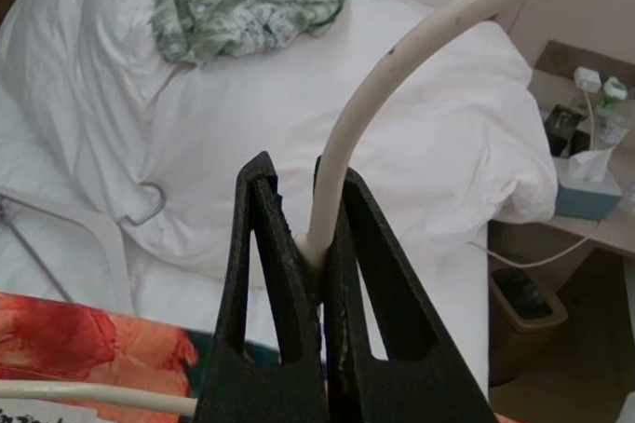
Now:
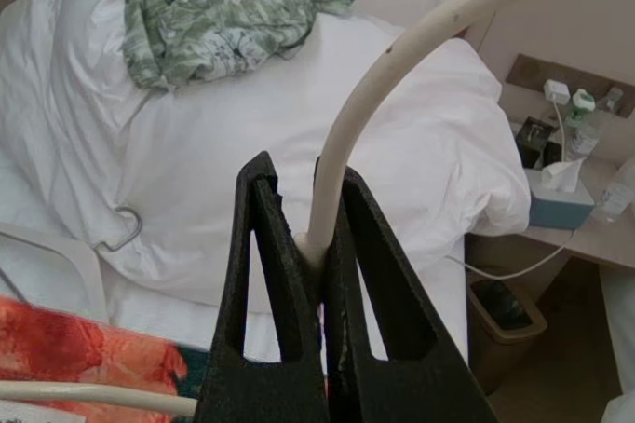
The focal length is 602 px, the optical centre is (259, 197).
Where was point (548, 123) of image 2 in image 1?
[577, 111]
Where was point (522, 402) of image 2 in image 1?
[538, 392]
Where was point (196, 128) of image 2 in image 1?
[223, 104]
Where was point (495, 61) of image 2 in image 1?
[526, 45]
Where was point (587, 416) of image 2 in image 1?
[603, 409]
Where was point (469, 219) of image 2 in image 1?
[495, 205]
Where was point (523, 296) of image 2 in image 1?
[544, 286]
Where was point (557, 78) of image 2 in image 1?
[588, 65]
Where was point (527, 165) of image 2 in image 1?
[554, 153]
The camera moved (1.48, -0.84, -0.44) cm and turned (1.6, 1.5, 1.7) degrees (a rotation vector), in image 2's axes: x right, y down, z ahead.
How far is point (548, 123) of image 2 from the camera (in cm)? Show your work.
Same point in image 1: (577, 111)
Lens distortion: small
Corrected for the turn = (577, 111) rotated by (-1.6, -1.5, -1.7) degrees = (554, 120)
Shift in x = 554 - 548 = 6 px, too small to triangulate
Depth by eye ≈ 165.9 cm
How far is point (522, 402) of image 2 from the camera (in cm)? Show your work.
Same point in image 1: (538, 392)
Lens distortion: small
Corrected for the turn = (538, 392) rotated by (-1.6, -1.5, -1.7) degrees = (527, 400)
Shift in x = 527 - 522 = 5 px, too small to triangulate
Depth by eye ≈ 168.4 cm
